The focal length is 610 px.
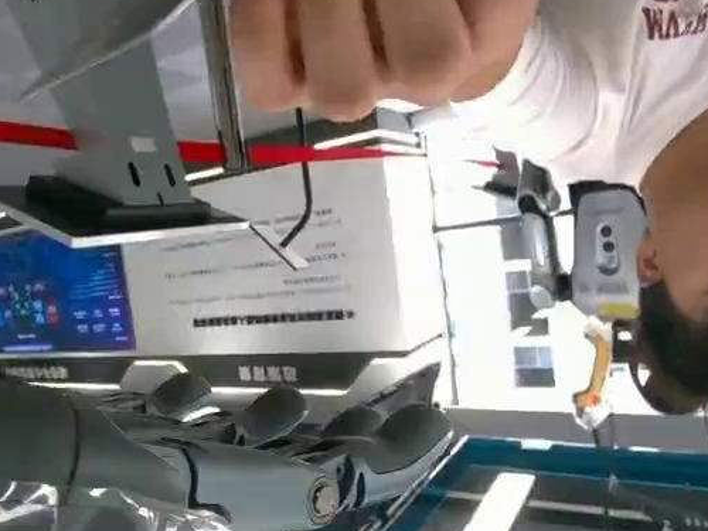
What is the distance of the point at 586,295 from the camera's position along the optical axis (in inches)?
71.06

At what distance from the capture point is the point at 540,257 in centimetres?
199.0

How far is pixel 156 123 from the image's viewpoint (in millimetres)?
1211

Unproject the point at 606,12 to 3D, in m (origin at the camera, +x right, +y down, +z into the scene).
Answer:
(0.267, -0.272, 0.710)

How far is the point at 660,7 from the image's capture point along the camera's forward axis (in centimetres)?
70.2

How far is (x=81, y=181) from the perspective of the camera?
1.112 metres

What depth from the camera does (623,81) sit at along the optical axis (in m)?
0.728

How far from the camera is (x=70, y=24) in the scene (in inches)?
43.18

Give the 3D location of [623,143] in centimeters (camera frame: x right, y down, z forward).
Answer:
(30.9, -14.2, 77.2)

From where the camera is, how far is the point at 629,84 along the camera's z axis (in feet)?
2.406

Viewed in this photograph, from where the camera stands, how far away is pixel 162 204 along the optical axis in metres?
1.157
